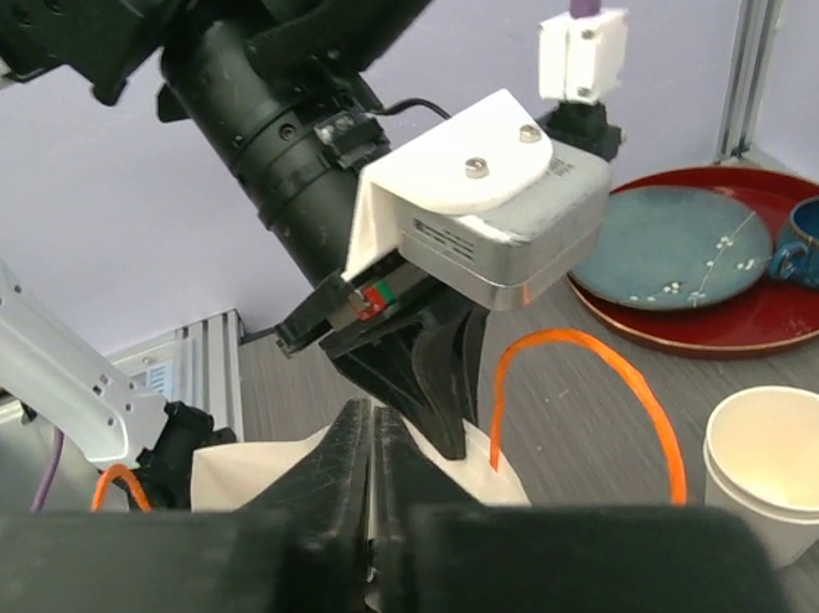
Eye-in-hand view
Operator: The cup located at (777, 439) is on the left or the right of the end effector?
[a] right
[b] left
Robot: [a] right
